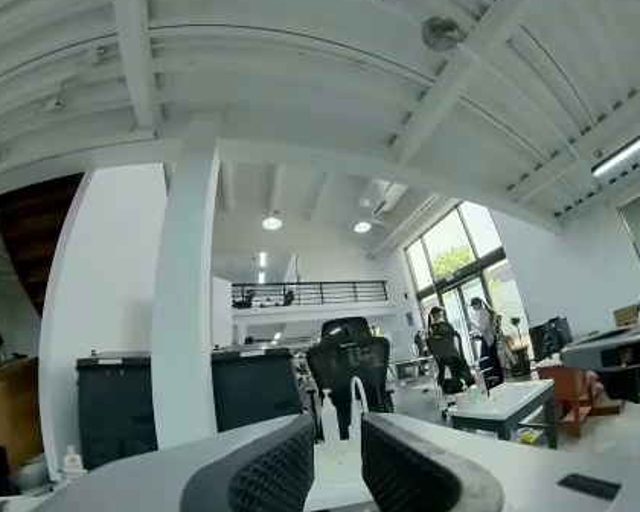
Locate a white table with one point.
<336, 483>
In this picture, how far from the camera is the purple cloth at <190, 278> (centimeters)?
I don't see the purple cloth anywhere in the frame.
